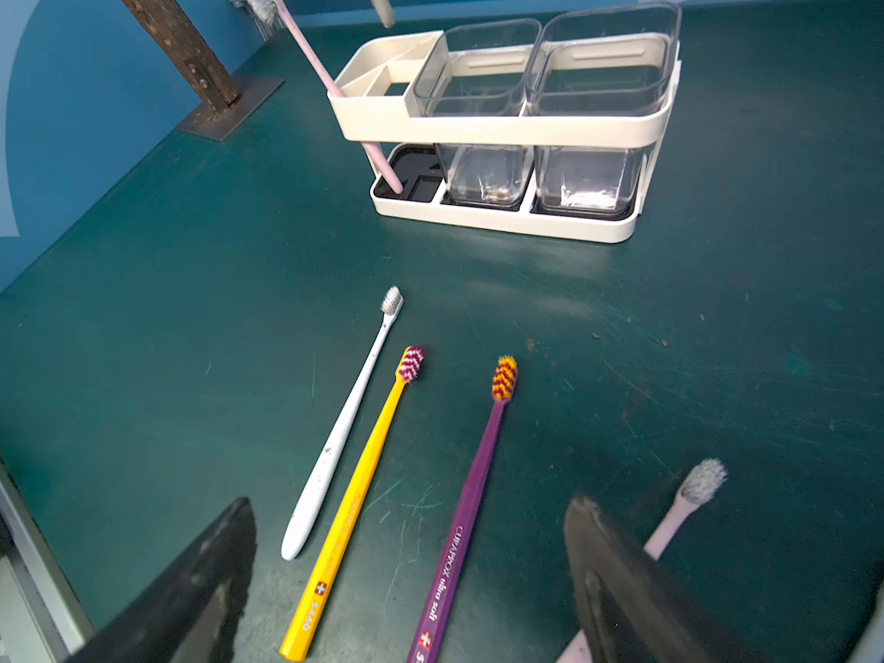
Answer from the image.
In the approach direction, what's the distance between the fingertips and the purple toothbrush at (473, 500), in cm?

8.5 centimetres

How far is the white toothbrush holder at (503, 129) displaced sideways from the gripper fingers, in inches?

2.6 inches right

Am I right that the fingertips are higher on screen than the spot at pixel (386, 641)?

Yes

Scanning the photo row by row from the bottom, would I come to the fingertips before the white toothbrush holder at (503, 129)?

Yes

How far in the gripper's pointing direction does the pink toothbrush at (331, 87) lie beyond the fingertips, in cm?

25.2 centimetres

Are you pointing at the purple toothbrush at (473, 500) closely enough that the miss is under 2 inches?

No

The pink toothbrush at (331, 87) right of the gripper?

No

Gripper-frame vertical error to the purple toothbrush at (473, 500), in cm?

10.1 centimetres down

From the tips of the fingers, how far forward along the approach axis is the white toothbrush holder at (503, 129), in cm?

21.0 centimetres

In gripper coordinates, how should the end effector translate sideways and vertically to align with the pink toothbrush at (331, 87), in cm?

5.5 centimetres left and 10.3 centimetres up

